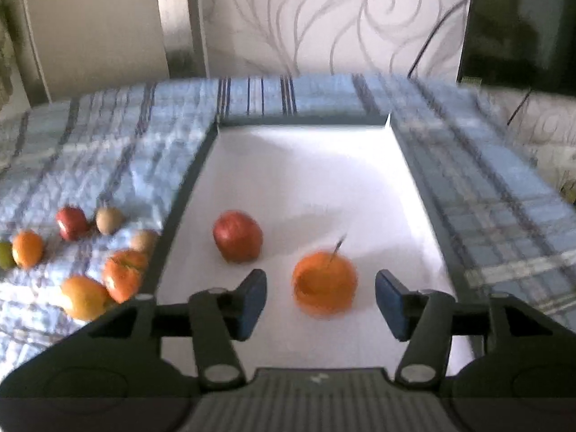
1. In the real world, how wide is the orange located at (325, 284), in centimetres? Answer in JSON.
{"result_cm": 3.7}
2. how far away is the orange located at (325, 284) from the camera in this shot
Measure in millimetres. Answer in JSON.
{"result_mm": 177}
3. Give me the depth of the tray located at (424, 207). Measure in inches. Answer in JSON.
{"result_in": 8.8}
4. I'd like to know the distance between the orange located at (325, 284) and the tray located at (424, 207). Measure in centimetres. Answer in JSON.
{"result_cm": 9.3}
